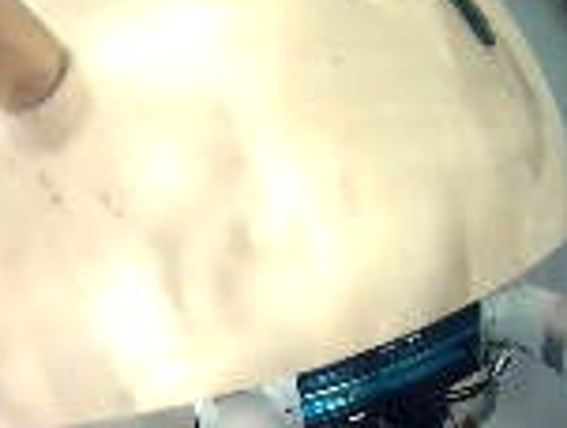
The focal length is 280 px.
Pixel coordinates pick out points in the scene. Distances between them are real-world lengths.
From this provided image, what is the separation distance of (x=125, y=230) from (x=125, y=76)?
0.545ft

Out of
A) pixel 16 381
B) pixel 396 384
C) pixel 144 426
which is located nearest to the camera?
pixel 16 381

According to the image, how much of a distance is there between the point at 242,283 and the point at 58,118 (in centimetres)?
26.7

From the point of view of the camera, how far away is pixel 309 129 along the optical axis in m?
0.308

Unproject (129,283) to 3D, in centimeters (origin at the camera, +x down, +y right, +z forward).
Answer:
(6.7, -15.2, 25.0)

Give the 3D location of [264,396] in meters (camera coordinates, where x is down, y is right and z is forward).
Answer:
(0.221, -0.007, 0.311)

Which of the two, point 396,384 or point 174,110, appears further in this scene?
point 396,384

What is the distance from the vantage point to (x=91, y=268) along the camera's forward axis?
9.42 inches

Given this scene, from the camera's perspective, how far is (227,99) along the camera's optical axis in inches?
11.31

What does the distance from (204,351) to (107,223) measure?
0.569ft

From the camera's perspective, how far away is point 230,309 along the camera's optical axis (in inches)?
10.94

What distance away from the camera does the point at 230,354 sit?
276mm

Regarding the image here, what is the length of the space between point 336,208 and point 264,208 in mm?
75

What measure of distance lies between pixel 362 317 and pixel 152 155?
11.06 inches

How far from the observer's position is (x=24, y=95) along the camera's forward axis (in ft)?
0.656

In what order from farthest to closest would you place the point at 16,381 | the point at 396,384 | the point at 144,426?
the point at 144,426 → the point at 396,384 → the point at 16,381

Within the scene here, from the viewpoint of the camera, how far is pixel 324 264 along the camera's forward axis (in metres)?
0.306

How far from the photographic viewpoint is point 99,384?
23.1 cm

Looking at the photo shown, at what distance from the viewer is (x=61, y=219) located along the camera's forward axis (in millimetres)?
233

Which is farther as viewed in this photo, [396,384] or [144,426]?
[144,426]

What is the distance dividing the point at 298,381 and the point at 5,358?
401 millimetres

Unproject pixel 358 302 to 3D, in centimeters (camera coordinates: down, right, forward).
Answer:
(9.1, 8.6, 31.6)
